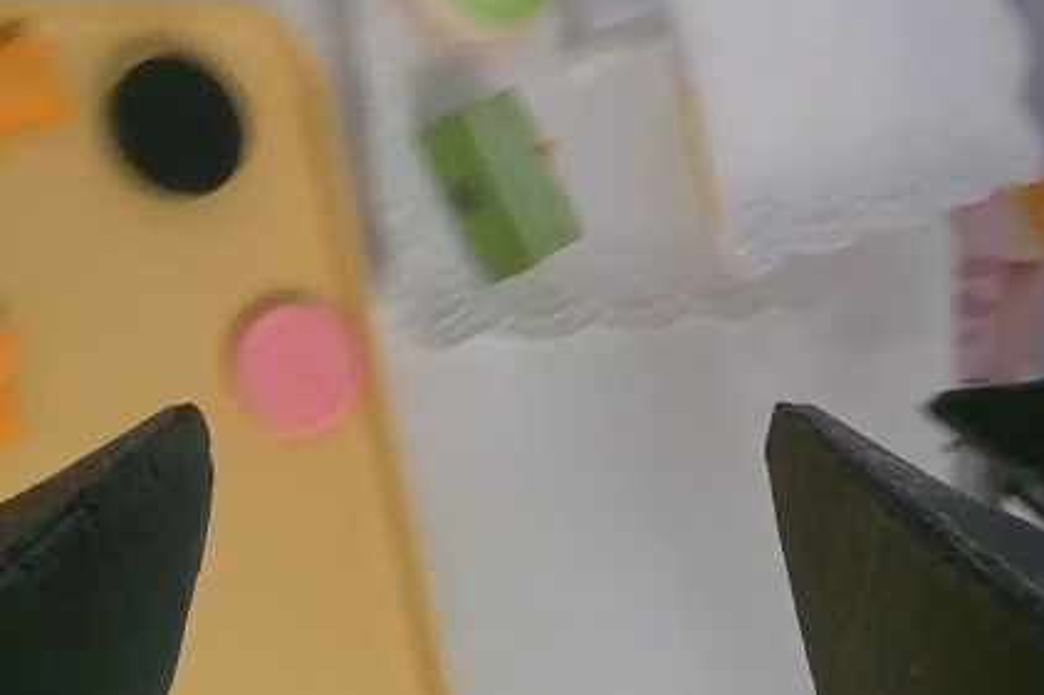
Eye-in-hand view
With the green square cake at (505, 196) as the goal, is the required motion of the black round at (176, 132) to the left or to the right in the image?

right

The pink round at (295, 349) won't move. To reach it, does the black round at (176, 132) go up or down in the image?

down

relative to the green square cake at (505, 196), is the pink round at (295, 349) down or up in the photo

down

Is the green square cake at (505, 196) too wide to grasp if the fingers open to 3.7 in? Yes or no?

no

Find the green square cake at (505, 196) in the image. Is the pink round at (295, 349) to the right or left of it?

left

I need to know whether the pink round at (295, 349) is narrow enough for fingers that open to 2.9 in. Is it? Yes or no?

yes

